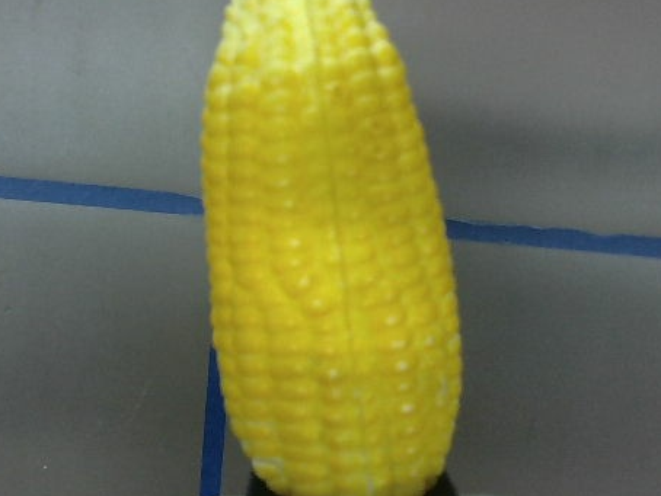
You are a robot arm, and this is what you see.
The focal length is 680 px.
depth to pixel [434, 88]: 30.3 cm
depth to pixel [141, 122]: 29.3 cm
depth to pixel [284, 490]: 12.6 cm
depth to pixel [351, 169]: 11.5 cm
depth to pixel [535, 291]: 32.5 cm
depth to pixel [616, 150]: 31.6 cm
